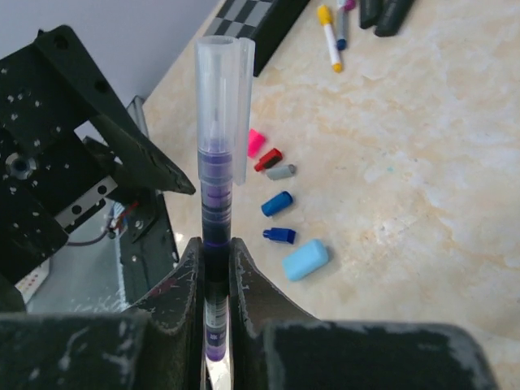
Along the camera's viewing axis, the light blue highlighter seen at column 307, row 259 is 29.9 cm out.
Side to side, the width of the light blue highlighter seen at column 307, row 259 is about 2.2 cm.
